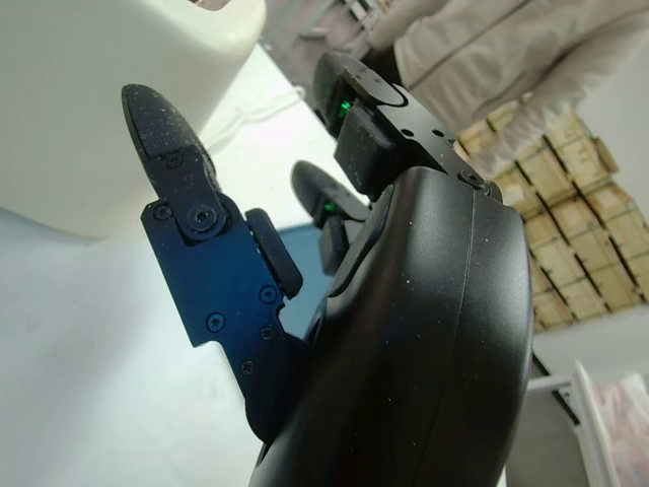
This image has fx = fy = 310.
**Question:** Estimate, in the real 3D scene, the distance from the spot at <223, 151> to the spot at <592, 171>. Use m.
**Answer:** 2.337 meters.

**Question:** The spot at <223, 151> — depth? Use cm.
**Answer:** 31.4 centimeters.

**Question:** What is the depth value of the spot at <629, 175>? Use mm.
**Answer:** 1943 millimeters.

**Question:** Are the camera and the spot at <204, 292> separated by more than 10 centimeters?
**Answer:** No.

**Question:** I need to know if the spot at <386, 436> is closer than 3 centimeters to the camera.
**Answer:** No.

